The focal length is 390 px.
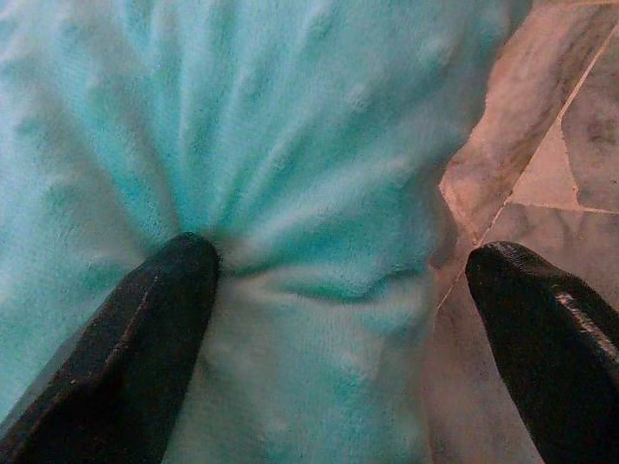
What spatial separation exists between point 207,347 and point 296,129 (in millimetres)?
57

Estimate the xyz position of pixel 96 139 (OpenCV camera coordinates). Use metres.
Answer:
(-0.051, -0.022, 0.094)

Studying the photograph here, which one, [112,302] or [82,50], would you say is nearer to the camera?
[112,302]

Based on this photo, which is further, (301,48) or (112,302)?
(301,48)

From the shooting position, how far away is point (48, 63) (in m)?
0.095

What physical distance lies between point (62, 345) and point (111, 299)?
0.011 metres

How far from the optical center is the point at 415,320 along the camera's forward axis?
0.282 ft

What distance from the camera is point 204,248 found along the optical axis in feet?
0.324

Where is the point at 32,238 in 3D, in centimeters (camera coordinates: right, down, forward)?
(-6.0, 0.1, 8.5)

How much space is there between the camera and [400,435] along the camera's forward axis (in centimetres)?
8.2

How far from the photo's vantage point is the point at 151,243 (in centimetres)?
9.6

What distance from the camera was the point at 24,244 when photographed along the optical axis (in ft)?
0.278

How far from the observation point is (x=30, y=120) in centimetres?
9.2

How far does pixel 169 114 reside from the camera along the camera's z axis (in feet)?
0.320

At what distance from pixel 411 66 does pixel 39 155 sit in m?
0.087

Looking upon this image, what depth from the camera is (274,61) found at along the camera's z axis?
0.303 feet

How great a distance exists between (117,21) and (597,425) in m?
0.128

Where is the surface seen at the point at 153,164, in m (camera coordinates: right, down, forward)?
(-0.039, -0.017, 0.097)

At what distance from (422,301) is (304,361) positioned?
0.030 m

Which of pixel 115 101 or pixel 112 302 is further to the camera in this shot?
pixel 115 101
